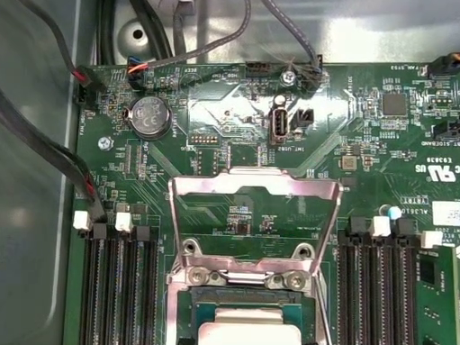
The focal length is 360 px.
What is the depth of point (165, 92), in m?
0.189
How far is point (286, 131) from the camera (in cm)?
16.9
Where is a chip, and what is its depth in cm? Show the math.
Location: (392, 102)
Opposite edges: (383, 104), (405, 104)
Size in pixels = 405 - 383 = 22 px
Real size ≈ 1.1 cm
Distance = focal length · real size / size in pixels = 360 · 1.1 / 22 = 18.0 cm
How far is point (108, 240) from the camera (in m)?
0.177
